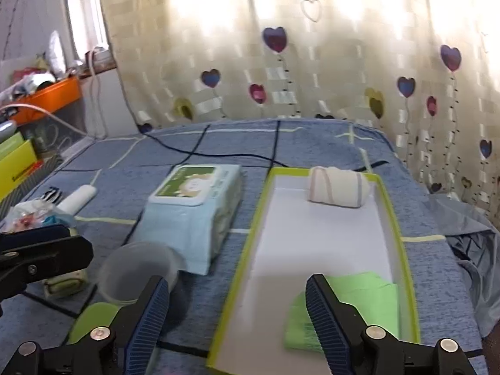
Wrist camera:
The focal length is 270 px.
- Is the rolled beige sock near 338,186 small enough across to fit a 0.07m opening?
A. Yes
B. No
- A. Yes
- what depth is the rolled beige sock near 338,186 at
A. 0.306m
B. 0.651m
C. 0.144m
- A. 0.306m
